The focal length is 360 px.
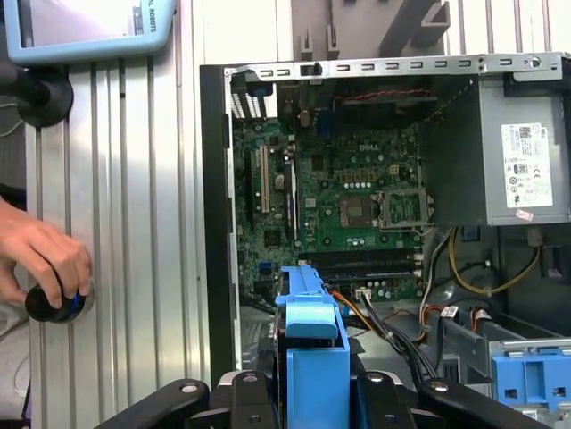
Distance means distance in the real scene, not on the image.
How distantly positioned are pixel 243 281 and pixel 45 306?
0.793ft

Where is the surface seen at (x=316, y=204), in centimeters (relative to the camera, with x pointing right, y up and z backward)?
(4.3, 1.9, -46.6)

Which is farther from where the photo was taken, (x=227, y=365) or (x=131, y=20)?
(x=131, y=20)

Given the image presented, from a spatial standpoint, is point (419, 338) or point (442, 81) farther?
point (419, 338)

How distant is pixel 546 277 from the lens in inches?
12.70

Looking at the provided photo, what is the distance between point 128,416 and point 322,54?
484 millimetres

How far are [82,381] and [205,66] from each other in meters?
0.44

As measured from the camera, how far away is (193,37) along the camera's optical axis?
1.624ft

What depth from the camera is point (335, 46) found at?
0.47 meters

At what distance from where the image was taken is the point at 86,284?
0.46 metres

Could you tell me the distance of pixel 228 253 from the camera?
1.021 ft

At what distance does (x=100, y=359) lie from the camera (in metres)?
0.48

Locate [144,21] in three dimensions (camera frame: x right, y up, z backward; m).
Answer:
(-0.182, 0.256, -0.458)

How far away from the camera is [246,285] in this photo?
460 mm

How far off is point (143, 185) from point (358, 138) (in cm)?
29.9

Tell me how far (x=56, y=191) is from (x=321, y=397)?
19.79 inches

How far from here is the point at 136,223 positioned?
1.594ft

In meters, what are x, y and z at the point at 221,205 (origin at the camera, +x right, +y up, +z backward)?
(-0.054, 0.012, -0.311)

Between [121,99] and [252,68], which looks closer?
[252,68]

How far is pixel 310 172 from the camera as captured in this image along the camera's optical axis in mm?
467

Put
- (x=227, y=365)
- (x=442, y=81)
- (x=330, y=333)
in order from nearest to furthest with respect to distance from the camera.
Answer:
(x=330, y=333), (x=227, y=365), (x=442, y=81)

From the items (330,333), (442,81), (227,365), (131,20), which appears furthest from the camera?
(131,20)

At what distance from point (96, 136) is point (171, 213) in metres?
0.15
